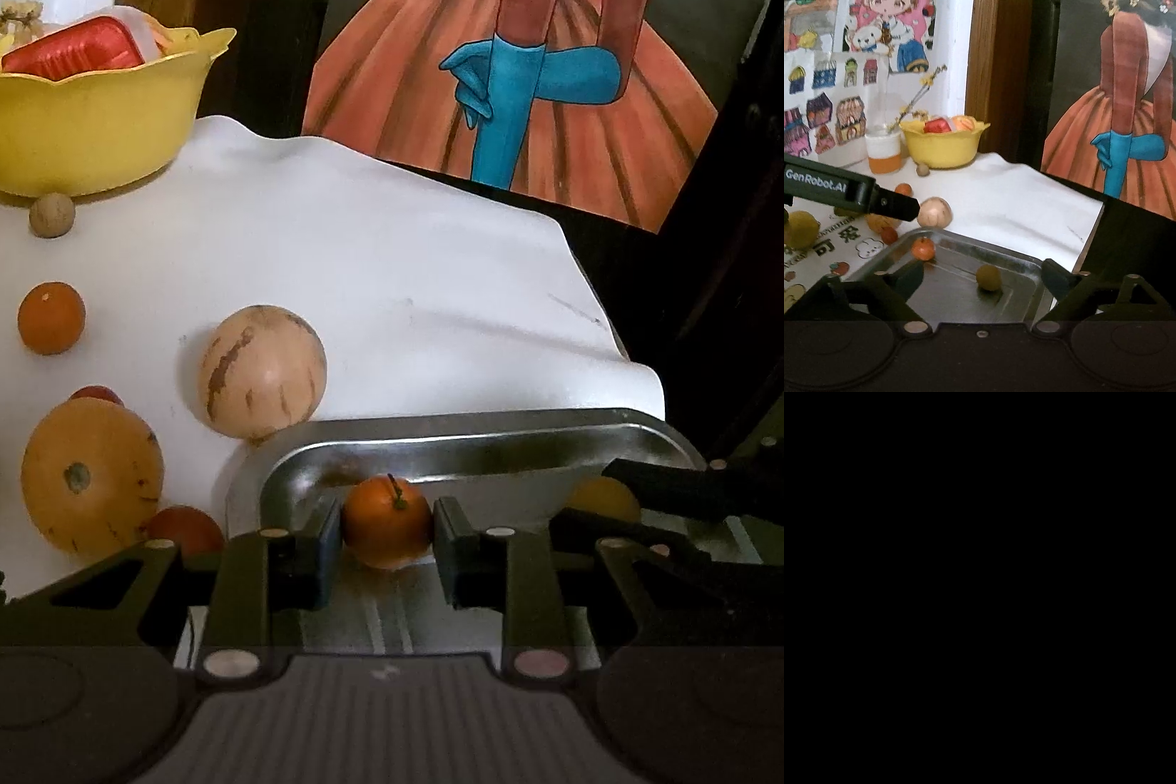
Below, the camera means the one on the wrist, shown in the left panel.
Input: gripper aperture needed for the pale striped round melon at pixel (263,373) in centimeters? Roughly is fine.
Output: 5 centimeters wide.
Input: So how far is the brown walnut at pixel (52,214) from the grey calyx at pixel (75,477) in centimeters? Roughly is fine.
Output: Looks like 20 centimeters.
Input: depth check: the short stem at pixel (396,490) vs the shallow rectangular metal tray at pixel (454,440), which is farther
Output: That's the shallow rectangular metal tray.
Input: The grey calyx at pixel (75,477) or the brown walnut at pixel (52,214), farther from camera?
Output: That's the brown walnut.
